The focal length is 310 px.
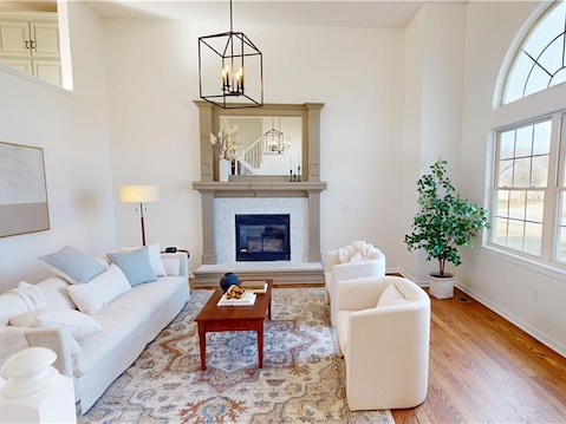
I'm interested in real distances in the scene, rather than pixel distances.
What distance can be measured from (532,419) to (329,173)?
3.94m

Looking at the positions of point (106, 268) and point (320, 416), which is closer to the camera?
point (320, 416)

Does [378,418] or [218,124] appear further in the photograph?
[218,124]

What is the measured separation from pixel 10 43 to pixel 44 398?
5.46 m

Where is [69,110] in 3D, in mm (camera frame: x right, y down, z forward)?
(-2711, -1310, 4411)

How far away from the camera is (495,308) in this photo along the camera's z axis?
3396 mm

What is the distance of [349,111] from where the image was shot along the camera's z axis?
503 cm

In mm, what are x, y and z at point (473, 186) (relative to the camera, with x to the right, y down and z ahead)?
(2558, -348, 3911)

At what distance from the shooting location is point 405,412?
78.5 inches

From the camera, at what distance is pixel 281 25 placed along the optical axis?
4.94m

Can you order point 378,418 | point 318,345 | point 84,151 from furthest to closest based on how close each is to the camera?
point 84,151 → point 318,345 → point 378,418

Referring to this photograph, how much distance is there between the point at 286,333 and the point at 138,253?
186 centimetres

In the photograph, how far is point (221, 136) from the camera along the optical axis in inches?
199

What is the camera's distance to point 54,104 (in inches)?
164

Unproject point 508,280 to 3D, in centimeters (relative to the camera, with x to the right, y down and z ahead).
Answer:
(252, 76, 320)

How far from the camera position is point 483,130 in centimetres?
367

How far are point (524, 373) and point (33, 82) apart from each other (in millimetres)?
5614

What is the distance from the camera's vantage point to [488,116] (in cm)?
357

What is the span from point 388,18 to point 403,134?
67.9 inches

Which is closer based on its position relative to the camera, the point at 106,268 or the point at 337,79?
the point at 106,268

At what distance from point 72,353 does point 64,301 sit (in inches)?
32.9

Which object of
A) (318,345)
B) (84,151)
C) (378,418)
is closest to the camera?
(378,418)

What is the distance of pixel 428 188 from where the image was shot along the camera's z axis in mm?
4227
